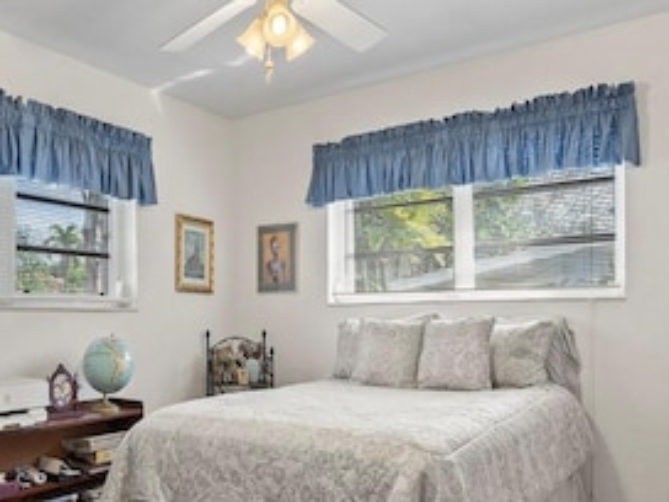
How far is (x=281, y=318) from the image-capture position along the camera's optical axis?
471 cm

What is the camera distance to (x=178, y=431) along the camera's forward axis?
2551mm

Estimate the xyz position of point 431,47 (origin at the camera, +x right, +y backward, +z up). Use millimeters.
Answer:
(489, -3972, 1096)

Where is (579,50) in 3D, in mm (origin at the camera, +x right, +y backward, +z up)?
(1253, -3963, 1040)

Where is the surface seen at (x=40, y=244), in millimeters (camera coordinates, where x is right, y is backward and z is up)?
(-1665, -3580, 28)

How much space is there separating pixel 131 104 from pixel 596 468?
3.39 m

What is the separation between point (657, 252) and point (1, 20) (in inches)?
138

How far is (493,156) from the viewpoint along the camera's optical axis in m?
4.03

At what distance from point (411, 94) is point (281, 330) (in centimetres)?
176

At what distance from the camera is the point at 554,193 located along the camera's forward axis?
13.2 feet

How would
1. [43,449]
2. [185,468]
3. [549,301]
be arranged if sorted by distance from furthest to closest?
[549,301] → [43,449] → [185,468]

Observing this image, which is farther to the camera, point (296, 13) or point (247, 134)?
point (247, 134)

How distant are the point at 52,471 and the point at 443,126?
294 cm

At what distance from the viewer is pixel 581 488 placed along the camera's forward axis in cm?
361

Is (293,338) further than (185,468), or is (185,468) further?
(293,338)

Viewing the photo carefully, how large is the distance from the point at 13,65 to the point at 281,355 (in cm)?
250

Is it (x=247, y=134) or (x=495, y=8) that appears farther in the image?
(x=247, y=134)

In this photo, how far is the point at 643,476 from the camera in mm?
3634

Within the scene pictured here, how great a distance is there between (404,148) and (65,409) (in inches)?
99.2

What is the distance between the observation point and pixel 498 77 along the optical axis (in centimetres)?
415

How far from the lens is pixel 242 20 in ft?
11.2

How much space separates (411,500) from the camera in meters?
2.01

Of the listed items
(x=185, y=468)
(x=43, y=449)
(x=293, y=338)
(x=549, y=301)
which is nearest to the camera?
(x=185, y=468)
